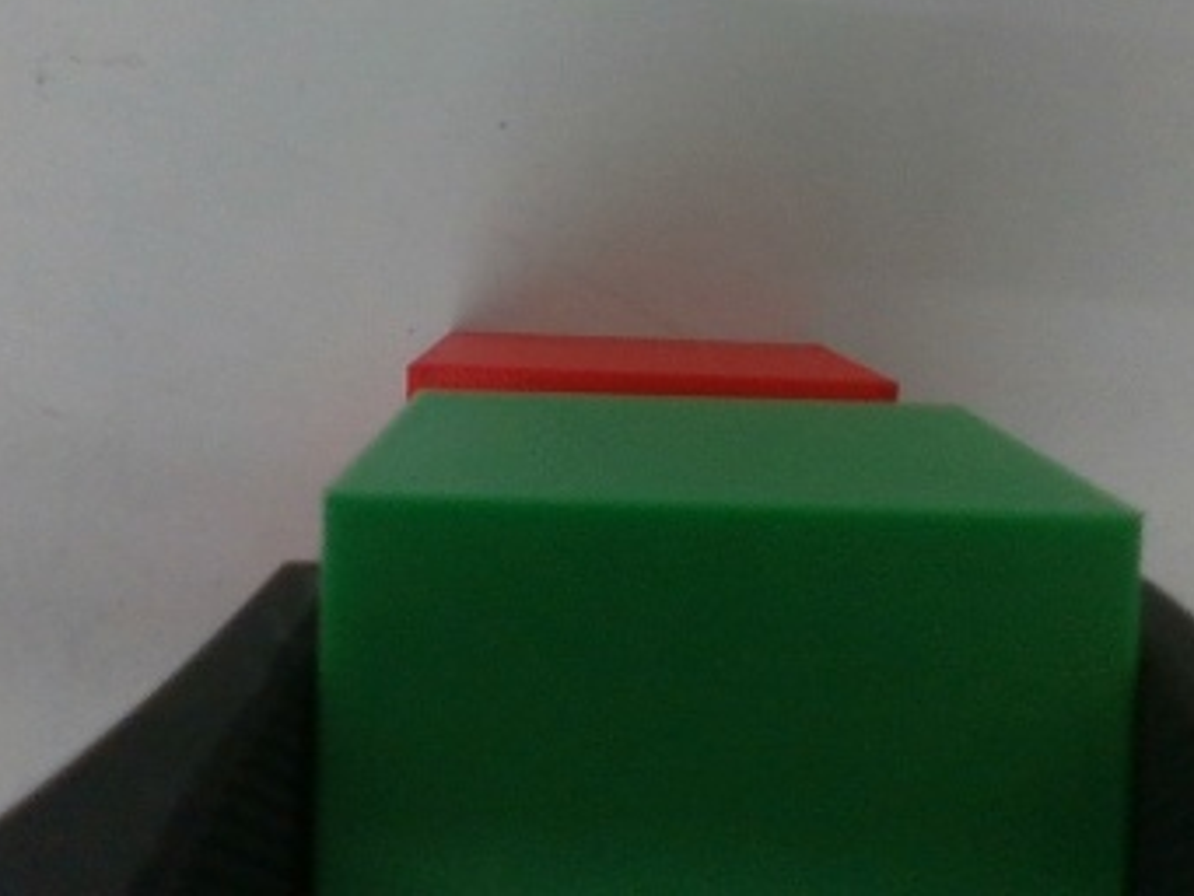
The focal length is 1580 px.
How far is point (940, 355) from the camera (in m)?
0.20
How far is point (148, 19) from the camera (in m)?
0.20
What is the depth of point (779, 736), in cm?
9.8
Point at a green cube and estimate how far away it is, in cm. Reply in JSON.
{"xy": [726, 663], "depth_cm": 9.7}
